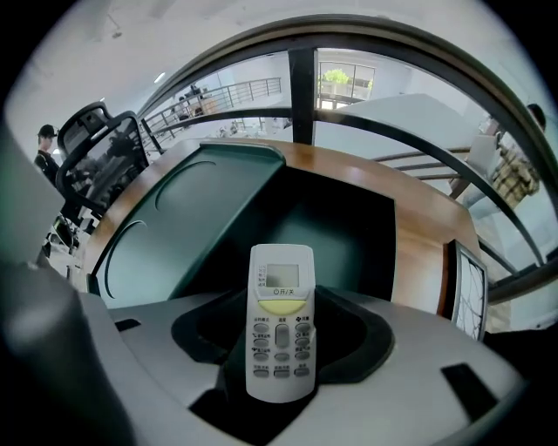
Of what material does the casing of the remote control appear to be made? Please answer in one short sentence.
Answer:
The casing appears to be made of plastic.
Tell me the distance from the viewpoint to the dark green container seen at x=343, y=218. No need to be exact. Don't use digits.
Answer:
Fifteen centimetres
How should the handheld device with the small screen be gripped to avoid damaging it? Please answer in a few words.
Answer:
Gently, by its sides
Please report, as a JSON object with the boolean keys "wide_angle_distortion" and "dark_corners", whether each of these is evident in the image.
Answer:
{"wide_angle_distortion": true, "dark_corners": true}
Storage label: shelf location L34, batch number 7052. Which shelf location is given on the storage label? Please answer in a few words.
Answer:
Shelf location L34
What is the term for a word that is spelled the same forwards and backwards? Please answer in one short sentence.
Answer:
Such a word is called a palindrome.
